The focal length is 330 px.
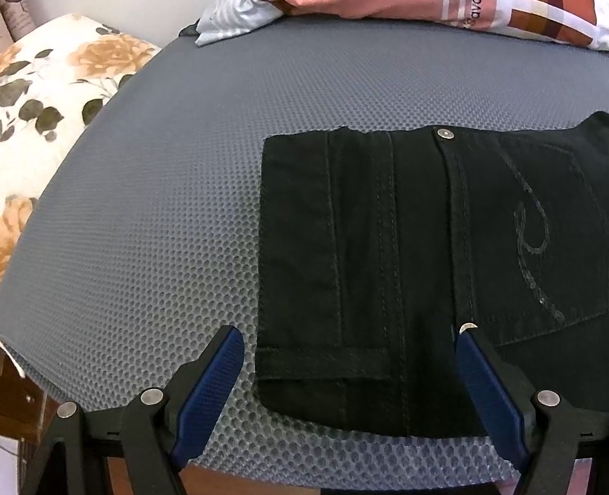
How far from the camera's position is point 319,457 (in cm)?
13.6

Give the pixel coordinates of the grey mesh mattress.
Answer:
(162, 201)

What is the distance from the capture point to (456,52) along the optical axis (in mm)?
309

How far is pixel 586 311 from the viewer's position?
0.393ft

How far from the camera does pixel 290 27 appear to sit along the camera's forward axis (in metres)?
0.421

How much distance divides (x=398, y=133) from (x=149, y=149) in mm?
254

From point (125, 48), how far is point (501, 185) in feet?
2.229

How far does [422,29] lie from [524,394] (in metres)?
0.460

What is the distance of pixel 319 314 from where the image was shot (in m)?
0.136

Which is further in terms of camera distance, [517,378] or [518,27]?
[518,27]

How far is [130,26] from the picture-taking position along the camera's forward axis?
1.831 feet

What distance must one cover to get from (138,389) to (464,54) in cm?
45.4

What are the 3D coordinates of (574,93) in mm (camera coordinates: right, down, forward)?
(301, -178, 242)

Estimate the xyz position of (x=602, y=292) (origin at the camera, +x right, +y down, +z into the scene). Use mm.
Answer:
(163, 27, 122)

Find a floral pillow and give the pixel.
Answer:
[3,122]

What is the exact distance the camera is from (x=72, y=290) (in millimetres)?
223

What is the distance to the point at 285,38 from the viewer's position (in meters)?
0.396

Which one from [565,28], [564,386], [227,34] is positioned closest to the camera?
[564,386]

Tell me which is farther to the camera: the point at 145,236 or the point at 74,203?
the point at 74,203

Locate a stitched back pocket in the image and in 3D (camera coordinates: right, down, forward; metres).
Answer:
(554, 249), at (0.133, 0.002, 0.136)
